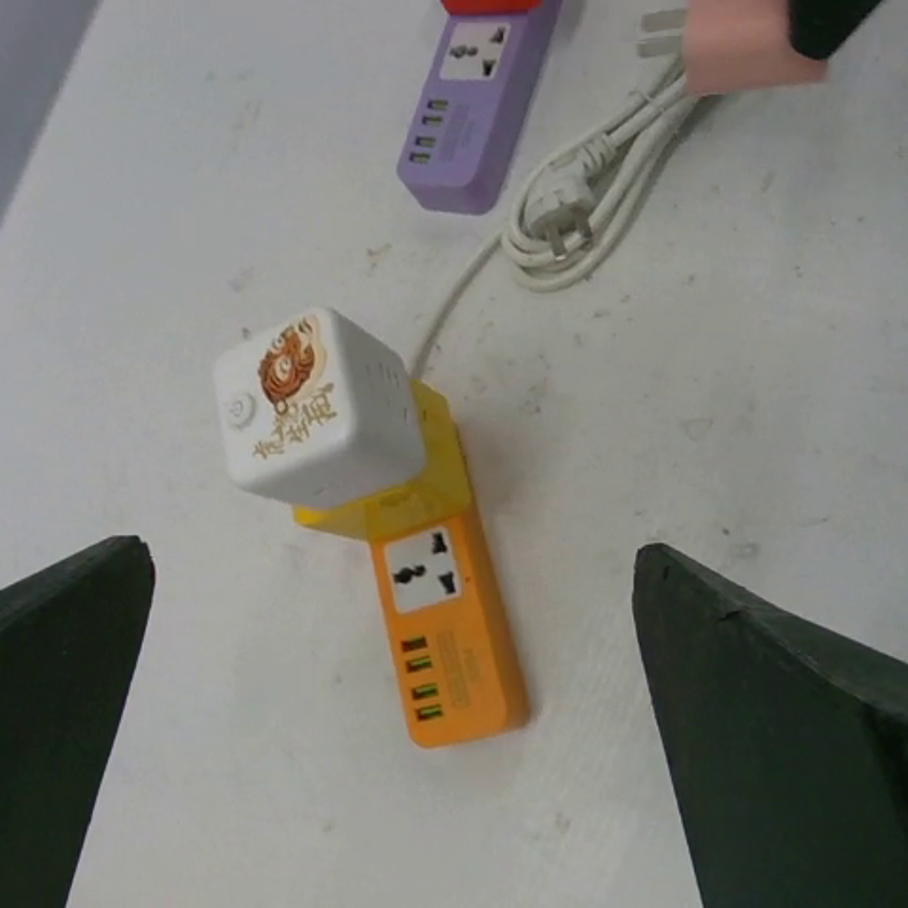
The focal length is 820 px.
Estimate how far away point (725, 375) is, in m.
0.371
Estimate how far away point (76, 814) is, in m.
0.119
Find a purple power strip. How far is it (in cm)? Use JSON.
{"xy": [470, 118], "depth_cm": 42.7}
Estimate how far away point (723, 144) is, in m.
0.395
